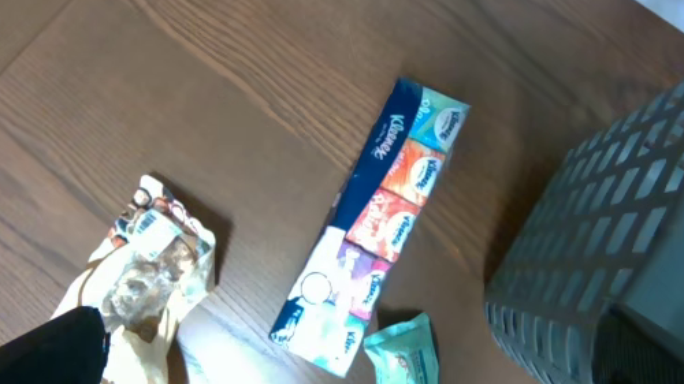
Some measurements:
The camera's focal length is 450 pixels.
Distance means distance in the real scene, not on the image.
The direct distance between point (271, 212) and point (506, 383) works out to 28.2 cm.
From the viewpoint of this photo, point (73, 100) is 45.0 cm away.
The camera's distance to point (207, 137) comes out to 45.6 cm.
The depth of point (62, 6) is 46.3 cm.
Between point (396, 320) and point (334, 294), the one closer to the camera is point (334, 294).
The real-world distance between point (334, 294) and point (73, 100) is approximately 34.3 cm.
The photo places point (271, 212) at a depth of 45.0 cm.
Point (207, 137) and point (396, 320) sit about 26.7 cm from each other.
